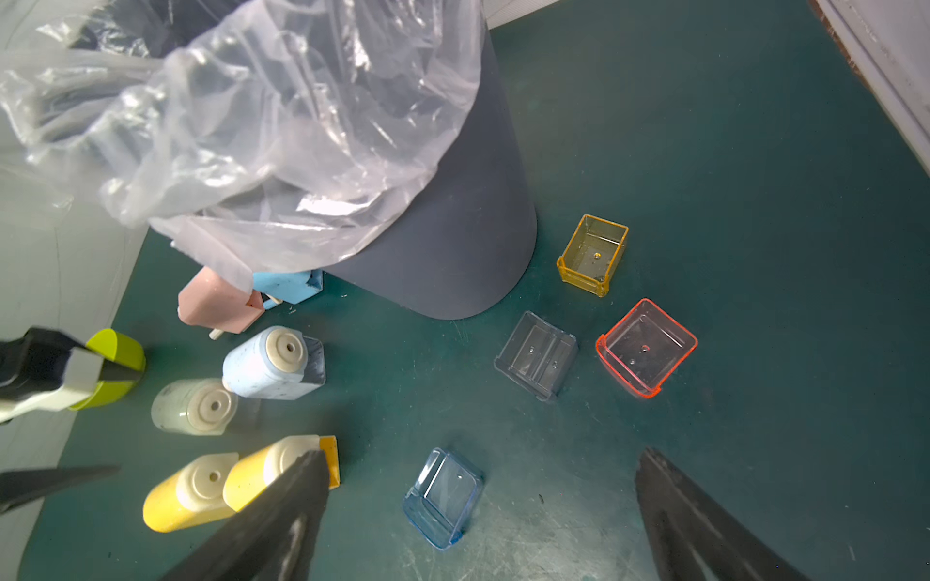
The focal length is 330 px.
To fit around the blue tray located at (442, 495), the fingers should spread 0.06 m.
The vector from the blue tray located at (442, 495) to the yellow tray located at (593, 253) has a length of 0.26 m.
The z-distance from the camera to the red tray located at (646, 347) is 0.28 m.
